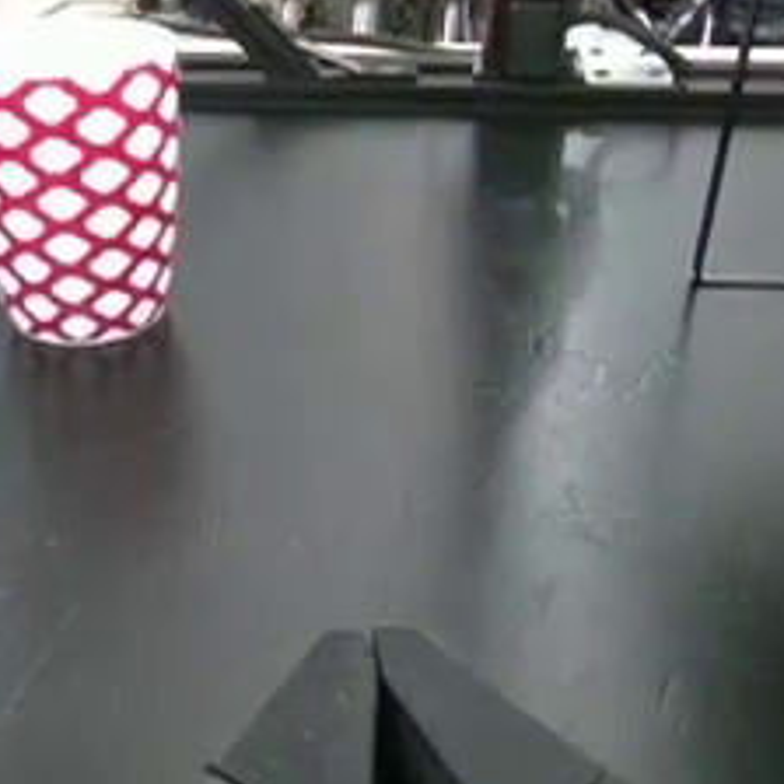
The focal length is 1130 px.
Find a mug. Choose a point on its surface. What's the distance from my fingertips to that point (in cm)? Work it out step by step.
Where the fingertips would meet: pixel (359, 674), depth ≈ 10.9 cm
Mug: pixel (57, 85), depth ≈ 38.4 cm
Forward = object depth - fingertip depth = 38.4 - 10.9 = 27.5 cm
Right of the fingertips ≈ -7.6 cm
Down from the fingertips ≈ -15.4 cm
Total distance = √(forward² + right² + down²) = √(27.5² + (-7.6)² + (-15.4)²) = 32.4 cm
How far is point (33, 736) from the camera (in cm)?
27.4
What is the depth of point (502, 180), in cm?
60.4
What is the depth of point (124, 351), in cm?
44.5
